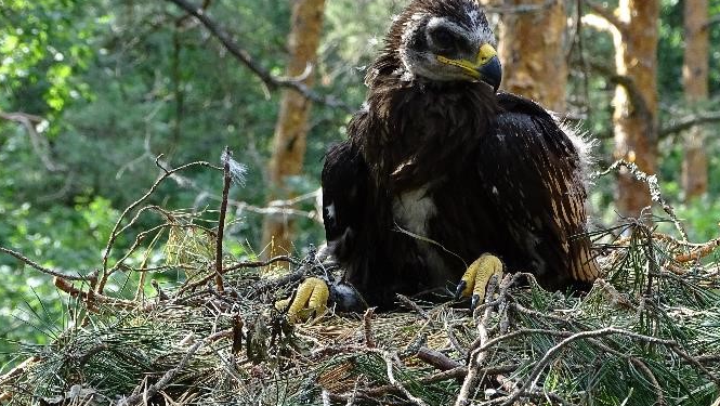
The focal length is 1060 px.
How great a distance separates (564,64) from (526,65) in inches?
14.7

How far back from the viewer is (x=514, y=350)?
9.07 feet

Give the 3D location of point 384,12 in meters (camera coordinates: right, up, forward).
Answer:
(0.32, 2.44, 13.59)

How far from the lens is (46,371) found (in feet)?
10.3

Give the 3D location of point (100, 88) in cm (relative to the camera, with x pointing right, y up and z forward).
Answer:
(-419, 185, 1730)

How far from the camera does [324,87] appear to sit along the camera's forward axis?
47.4ft

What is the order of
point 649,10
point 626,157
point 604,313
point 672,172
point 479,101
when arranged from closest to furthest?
point 604,313 → point 479,101 → point 626,157 → point 649,10 → point 672,172

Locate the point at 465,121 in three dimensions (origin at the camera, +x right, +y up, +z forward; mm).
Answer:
(414, 320, 4175)

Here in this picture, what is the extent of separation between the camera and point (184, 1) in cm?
797

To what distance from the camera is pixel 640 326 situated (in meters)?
2.73

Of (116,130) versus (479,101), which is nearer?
(479,101)

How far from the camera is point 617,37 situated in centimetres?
1165

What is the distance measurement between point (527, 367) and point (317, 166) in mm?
14704

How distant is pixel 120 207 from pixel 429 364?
13798 millimetres

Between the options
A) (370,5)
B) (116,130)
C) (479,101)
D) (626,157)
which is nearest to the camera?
(479,101)

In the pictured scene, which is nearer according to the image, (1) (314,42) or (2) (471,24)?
(2) (471,24)

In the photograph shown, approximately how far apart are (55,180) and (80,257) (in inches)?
242

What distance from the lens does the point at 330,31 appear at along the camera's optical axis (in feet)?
53.3

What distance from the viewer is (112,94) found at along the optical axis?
17039 mm

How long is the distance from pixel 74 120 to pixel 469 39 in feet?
45.0

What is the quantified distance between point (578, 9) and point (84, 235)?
6.95 metres

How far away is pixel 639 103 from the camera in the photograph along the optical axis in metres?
9.96

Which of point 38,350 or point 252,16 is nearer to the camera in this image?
point 38,350
